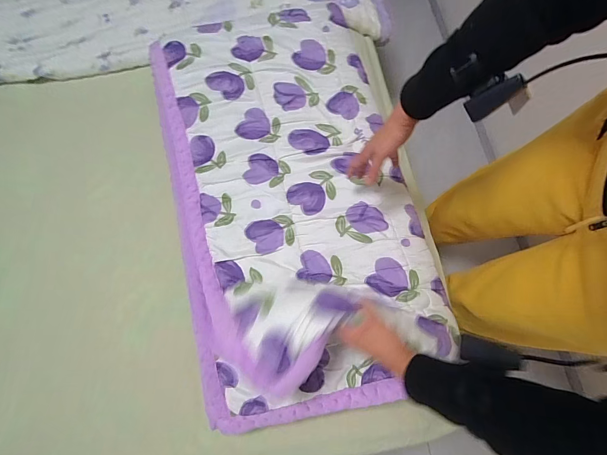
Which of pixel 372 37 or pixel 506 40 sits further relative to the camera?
pixel 372 37

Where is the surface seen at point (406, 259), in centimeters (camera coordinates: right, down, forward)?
(20.5, 6.5, 63.3)

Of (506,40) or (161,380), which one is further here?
(161,380)

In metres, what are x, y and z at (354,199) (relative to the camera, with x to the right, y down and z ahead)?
(0.108, -0.059, 0.677)

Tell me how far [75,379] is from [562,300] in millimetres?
966

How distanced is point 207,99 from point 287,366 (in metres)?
0.615

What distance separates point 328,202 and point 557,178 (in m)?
0.396

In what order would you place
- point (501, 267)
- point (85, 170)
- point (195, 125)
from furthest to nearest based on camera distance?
point (85, 170), point (195, 125), point (501, 267)

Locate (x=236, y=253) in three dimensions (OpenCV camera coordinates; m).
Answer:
(-0.141, 0.055, 0.672)

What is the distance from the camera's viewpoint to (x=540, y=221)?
0.579m

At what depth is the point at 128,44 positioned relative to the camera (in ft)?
3.153

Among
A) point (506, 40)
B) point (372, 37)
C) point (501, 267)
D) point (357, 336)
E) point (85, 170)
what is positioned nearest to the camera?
point (506, 40)

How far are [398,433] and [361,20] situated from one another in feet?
3.597

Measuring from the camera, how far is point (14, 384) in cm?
69.0

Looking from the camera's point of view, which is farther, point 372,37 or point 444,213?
point 372,37

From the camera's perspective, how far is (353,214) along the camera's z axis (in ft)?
2.191

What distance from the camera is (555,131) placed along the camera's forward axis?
0.511m

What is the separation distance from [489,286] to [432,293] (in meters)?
0.165

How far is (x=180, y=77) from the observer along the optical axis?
2.527 feet

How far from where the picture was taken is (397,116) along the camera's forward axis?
19.08 inches

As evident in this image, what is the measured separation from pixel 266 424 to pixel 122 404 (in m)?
0.342

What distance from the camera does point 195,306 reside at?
0.677 m

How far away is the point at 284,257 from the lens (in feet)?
2.179
